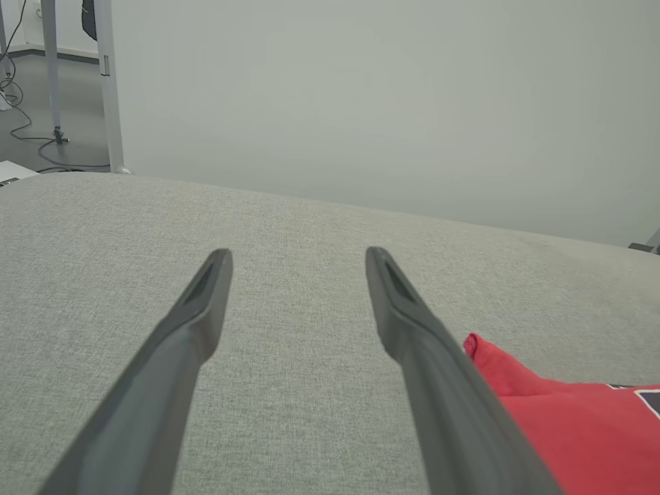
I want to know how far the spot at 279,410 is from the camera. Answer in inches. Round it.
8 inches
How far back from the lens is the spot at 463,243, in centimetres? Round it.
41 centimetres
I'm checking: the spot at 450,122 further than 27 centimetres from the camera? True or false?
true
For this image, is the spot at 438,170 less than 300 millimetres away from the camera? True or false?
false
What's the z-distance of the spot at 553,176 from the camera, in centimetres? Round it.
65 centimetres
